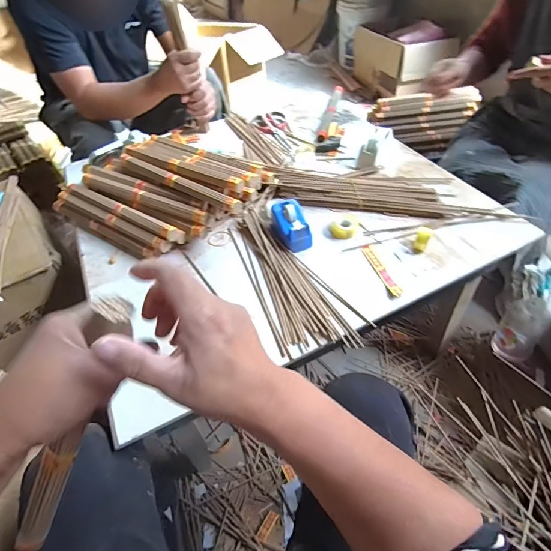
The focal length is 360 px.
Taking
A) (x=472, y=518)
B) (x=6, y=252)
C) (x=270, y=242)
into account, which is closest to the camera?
(x=472, y=518)

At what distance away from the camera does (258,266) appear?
64.4 cm

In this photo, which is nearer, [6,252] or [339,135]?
[6,252]

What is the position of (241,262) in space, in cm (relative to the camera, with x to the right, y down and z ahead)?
(-6.2, -2.4, 65.6)

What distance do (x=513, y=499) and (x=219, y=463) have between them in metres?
0.580

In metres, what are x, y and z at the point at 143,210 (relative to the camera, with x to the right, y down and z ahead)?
(-0.264, -0.129, 0.717)

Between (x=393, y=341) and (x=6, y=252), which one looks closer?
(x=6, y=252)

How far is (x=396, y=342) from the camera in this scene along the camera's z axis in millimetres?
1002

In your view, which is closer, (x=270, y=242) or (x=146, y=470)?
(x=146, y=470)

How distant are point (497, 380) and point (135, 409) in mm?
852

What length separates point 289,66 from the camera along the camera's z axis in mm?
2319

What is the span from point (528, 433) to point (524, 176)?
0.507m

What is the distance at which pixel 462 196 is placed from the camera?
0.730 meters

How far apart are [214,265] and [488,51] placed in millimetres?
940

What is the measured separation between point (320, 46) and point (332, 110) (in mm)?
1675

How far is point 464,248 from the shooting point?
0.645m

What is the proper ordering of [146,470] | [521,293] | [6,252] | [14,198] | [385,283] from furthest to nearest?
1. [521,293]
2. [14,198]
3. [6,252]
4. [385,283]
5. [146,470]

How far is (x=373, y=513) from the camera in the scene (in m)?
0.235

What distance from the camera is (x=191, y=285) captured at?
23.5 cm

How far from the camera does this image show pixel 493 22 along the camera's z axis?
0.919 metres

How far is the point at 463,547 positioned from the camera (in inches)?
9.19

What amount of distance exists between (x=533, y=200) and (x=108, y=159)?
2.974ft

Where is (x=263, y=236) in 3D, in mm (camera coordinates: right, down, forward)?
(-23, -73, 682)
